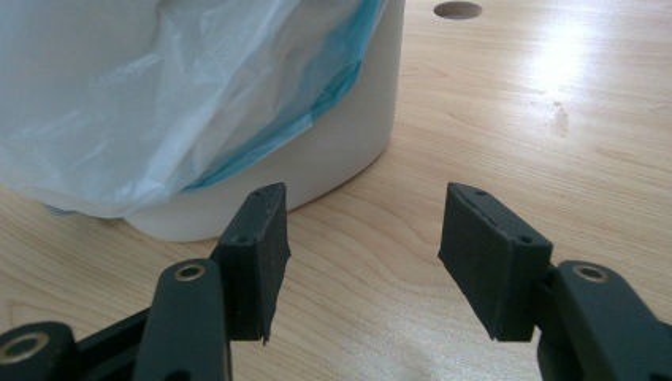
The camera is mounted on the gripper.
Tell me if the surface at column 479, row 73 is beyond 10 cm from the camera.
Yes.
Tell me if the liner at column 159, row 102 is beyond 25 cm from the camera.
No.
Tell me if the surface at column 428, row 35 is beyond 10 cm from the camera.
Yes.
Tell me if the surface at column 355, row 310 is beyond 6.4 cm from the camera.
Yes.
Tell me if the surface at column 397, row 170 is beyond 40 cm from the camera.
No.
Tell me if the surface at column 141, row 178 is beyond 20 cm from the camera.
No.
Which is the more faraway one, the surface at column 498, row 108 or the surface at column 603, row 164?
The surface at column 498, row 108 is further away.
